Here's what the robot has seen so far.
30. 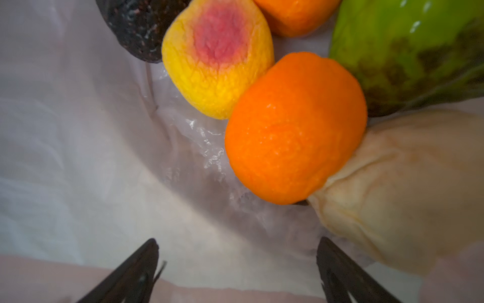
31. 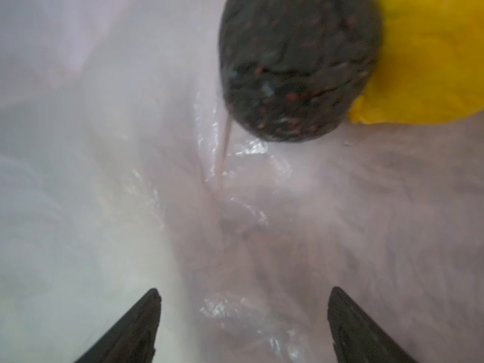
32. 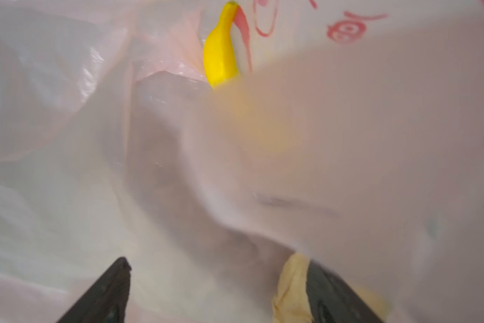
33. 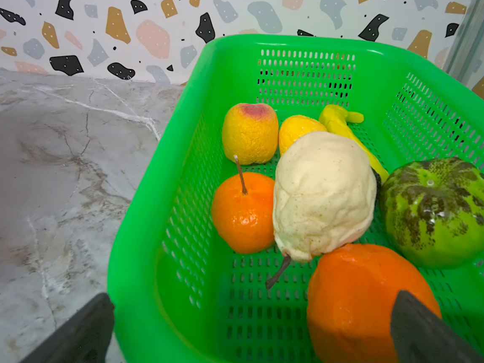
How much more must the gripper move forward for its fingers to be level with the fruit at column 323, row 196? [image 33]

The fruit at column 323, row 196: 7.0 centimeters.

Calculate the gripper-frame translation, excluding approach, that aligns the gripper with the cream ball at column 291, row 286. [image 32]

The offset is 5.8 centimeters right and 9.4 centimeters down.

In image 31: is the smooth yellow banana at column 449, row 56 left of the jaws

no

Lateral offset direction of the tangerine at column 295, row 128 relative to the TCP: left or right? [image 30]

It's right for the tangerine at column 295, row 128.

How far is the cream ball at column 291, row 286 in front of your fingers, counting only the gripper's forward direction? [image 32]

5.1 centimeters forward.

